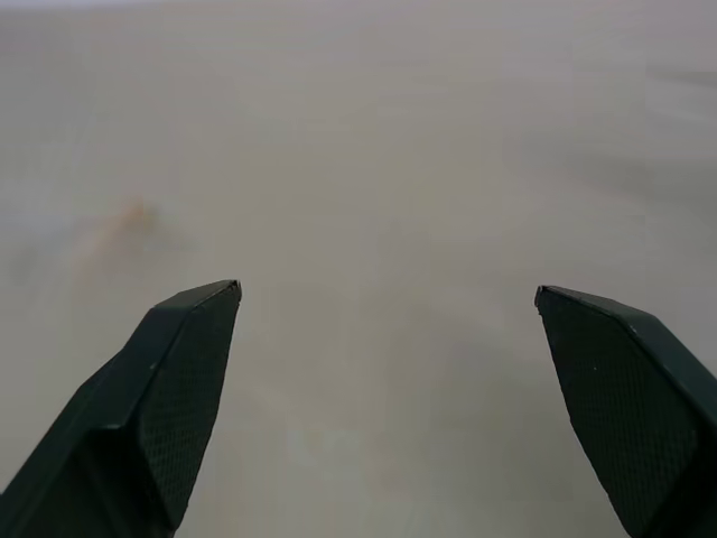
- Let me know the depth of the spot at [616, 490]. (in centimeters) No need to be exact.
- 7 centimeters
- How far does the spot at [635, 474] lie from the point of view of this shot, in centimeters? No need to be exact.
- 7 centimeters
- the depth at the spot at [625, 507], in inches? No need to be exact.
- 3 inches
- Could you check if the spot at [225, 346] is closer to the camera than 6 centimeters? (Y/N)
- N
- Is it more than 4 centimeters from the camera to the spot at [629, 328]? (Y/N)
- Y
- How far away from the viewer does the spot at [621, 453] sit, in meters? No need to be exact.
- 0.07 meters
